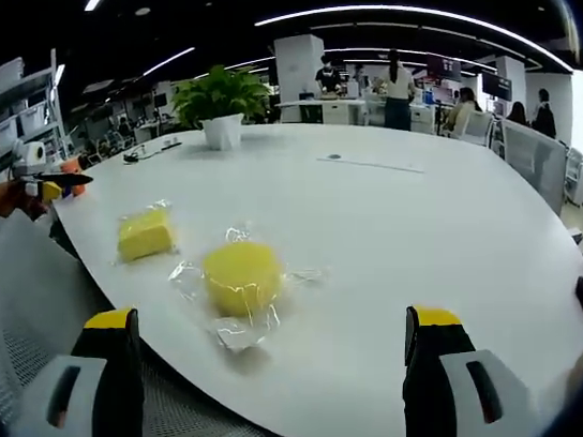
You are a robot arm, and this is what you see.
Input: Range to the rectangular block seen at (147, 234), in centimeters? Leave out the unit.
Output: 28.8
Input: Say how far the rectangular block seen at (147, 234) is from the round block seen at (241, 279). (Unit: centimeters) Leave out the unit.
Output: 18.8
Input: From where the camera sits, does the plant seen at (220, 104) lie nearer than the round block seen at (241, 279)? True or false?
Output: False.
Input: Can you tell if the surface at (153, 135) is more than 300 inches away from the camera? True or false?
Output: False.
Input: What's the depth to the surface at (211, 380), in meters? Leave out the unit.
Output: 0.146
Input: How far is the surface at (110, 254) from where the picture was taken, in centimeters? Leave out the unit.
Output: 29.6
